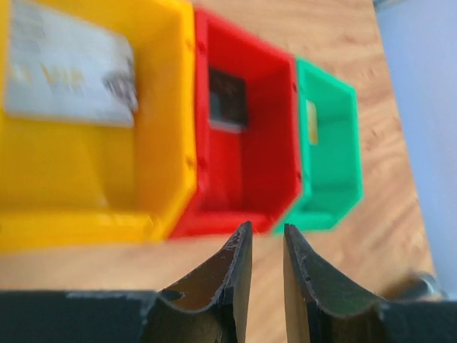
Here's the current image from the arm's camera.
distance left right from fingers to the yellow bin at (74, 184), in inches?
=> Estimate: 5.7 in to the left.
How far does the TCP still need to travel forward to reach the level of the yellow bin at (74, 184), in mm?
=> The yellow bin at (74, 184) is 77 mm ahead.
